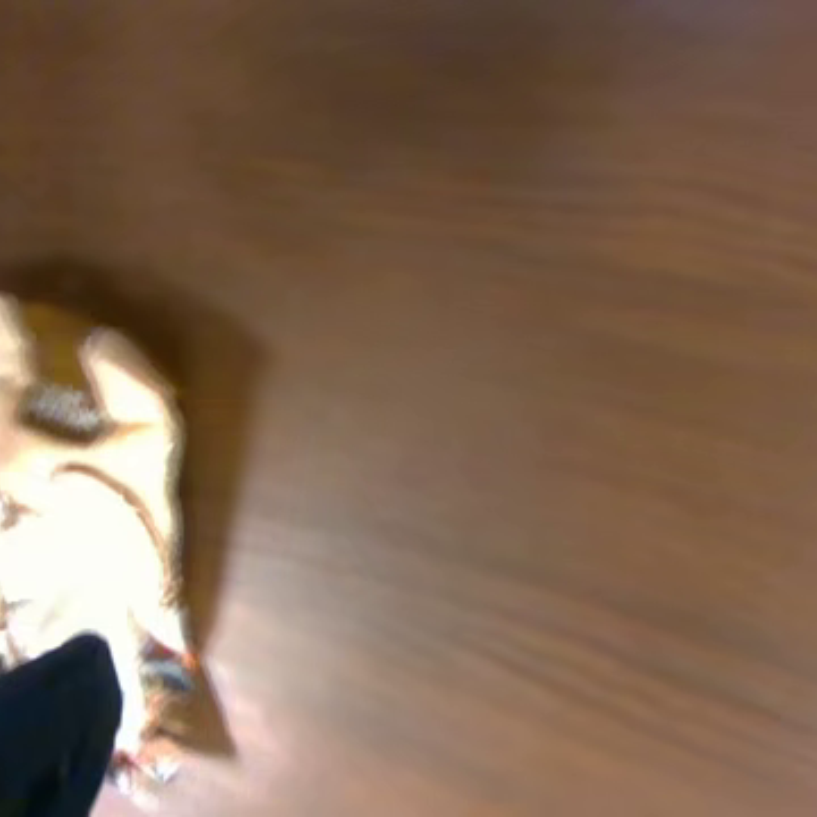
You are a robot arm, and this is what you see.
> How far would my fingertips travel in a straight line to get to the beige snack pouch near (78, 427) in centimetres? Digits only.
31.0
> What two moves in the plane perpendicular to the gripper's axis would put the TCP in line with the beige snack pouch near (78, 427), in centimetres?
left 19.0, then down 7.9
